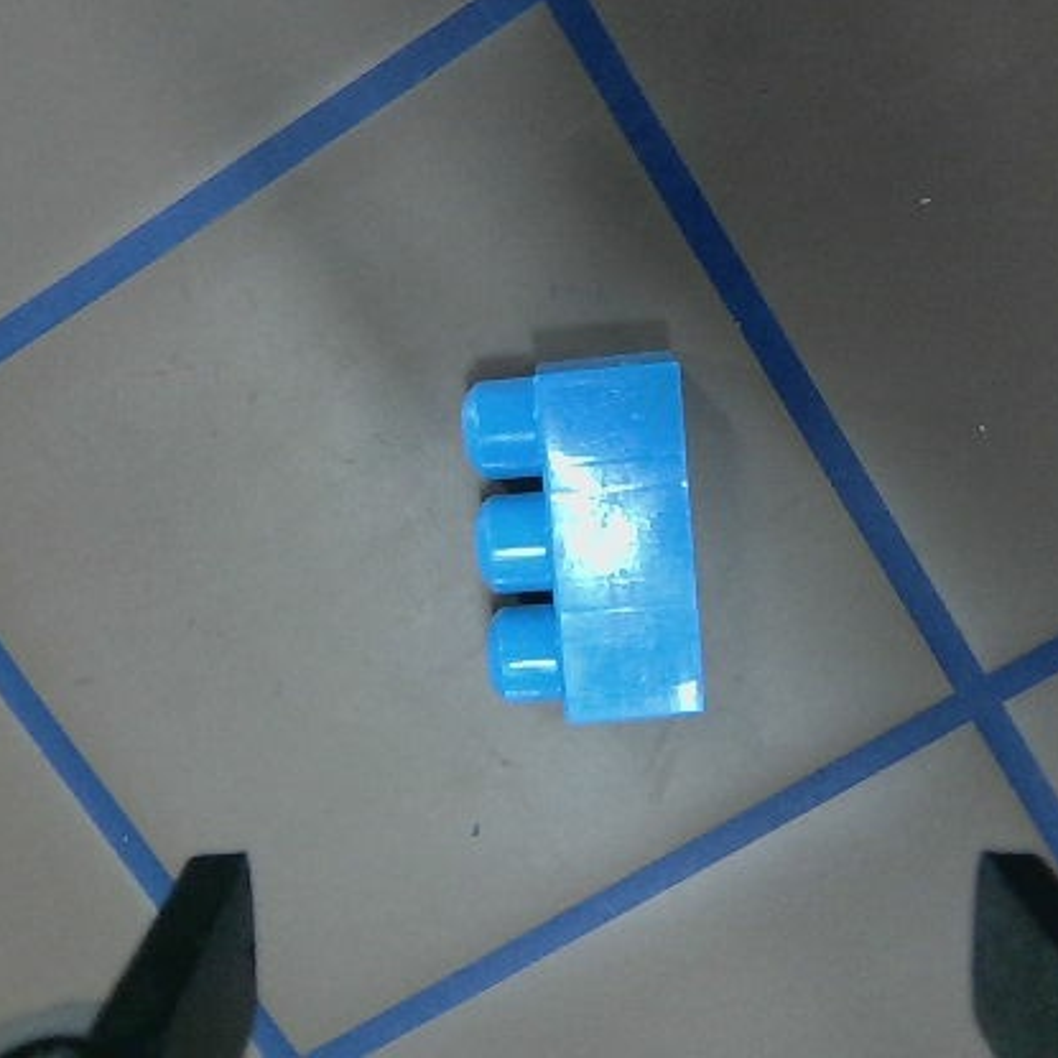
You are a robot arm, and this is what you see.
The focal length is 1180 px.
How wide should I open the fingers to get around the blue block? Measure in inches. 2.1 inches
Check the length of the blue block. Measure in inches. 3.5 inches
